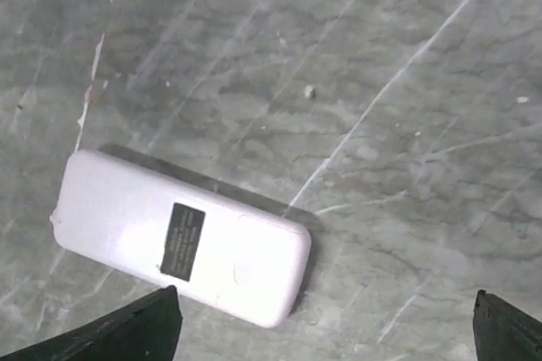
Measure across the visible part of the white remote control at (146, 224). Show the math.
True size ≈ 13.4 cm
Endpoints: (60, 192), (300, 282)
Apparent size = √((300 − 60)² + (282 − 192)²) = 256 px
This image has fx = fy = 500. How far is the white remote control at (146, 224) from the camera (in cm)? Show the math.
Depth = focal length × true size / apparent size = 500 × 13.4 / 256 = 26.2 cm
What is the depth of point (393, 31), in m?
0.230
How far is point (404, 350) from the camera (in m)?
0.250
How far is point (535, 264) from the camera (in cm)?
23.2
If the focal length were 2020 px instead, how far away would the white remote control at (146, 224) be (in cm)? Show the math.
Depth = focal length × true size / apparent size = 2020 × 13.4 / 256 = 105.7 cm
